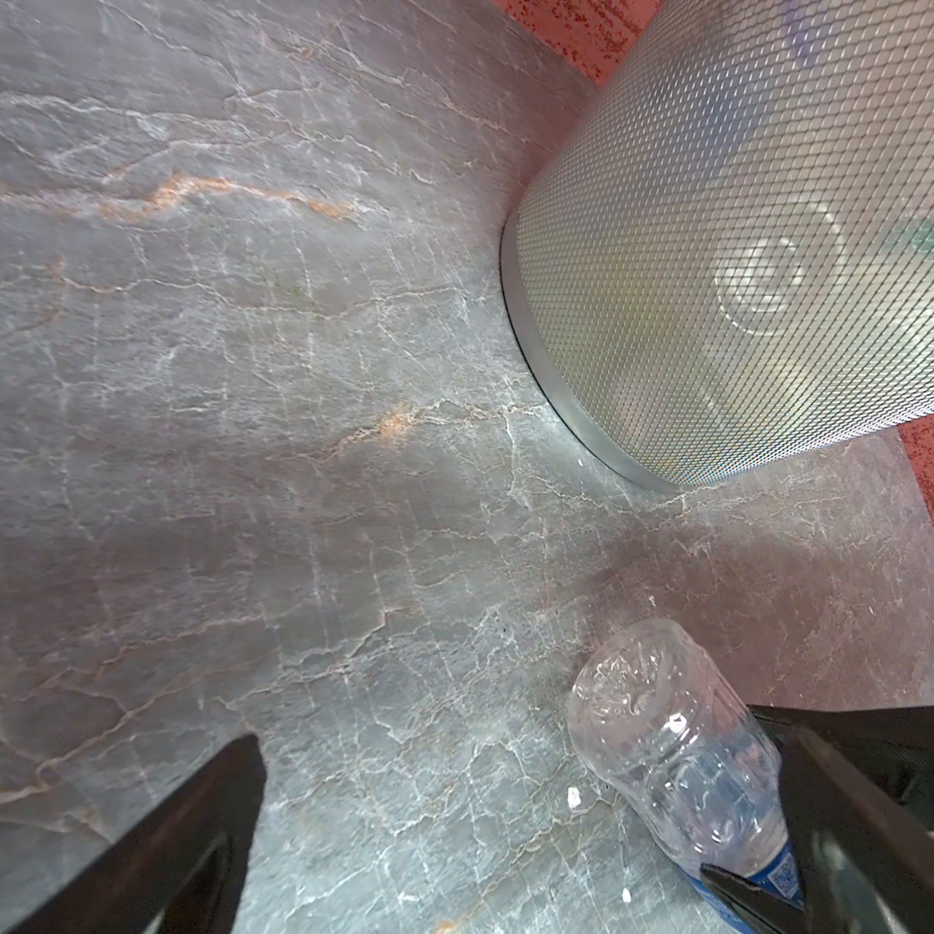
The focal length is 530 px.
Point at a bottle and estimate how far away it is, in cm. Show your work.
Location: (706, 819)
Endpoints: (645, 824), (757, 725)
Span in pixels = √((757 − 645)² + (824 − 725)²) = 149 px
True span ≈ 5.6 cm
Distance from the camera = focal length × true span ÷ span in pixels = 530 × 5.6 ÷ 149 = 19.9 cm
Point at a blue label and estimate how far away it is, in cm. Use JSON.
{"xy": [778, 880], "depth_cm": 18.9}
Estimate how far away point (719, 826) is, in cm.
19.2
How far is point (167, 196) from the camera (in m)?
0.195
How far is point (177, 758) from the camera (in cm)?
14.4
